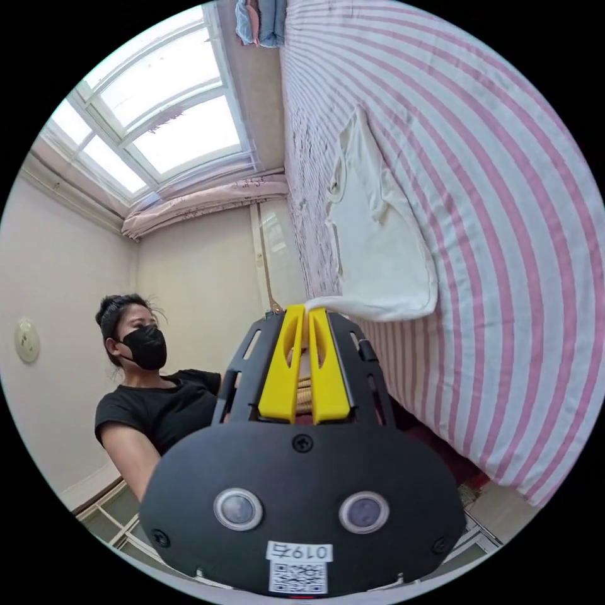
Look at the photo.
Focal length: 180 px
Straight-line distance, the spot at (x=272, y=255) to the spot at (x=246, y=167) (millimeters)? 1403
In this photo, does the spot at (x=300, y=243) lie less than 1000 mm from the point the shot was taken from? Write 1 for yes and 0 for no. 0
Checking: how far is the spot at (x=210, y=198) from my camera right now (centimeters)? 213.0
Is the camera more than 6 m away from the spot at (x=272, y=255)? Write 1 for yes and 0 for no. 0
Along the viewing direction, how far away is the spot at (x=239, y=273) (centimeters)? 251.7
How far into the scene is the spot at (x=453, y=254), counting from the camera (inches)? 7.7
